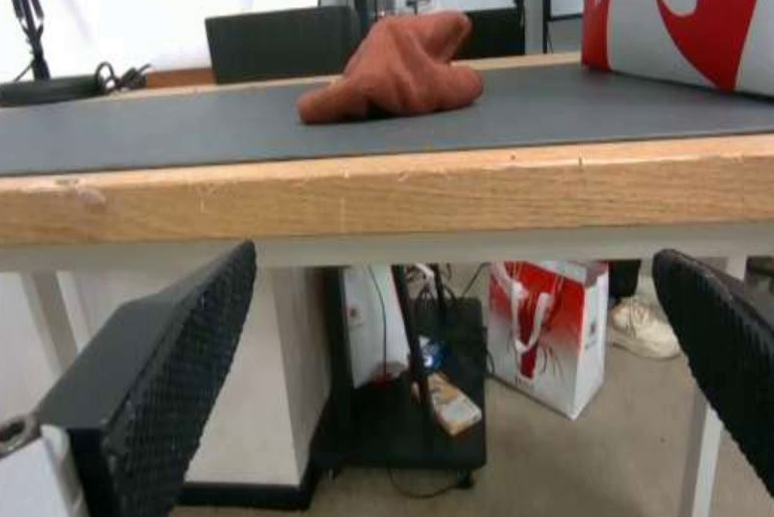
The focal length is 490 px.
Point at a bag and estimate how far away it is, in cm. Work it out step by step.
Location: (547, 305)
Edge pixels: (488, 335), (605, 341)
Size in pixels = √((605 − 488)² + (341 − 335)²) = 117 px
True size ≈ 31.8 cm
Distance from the camera = focal length × true size / size in pixels = 490 × 31.8 / 117 = 133.2 cm
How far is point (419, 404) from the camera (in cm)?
124.1
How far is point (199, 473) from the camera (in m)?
1.144
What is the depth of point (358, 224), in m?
0.215
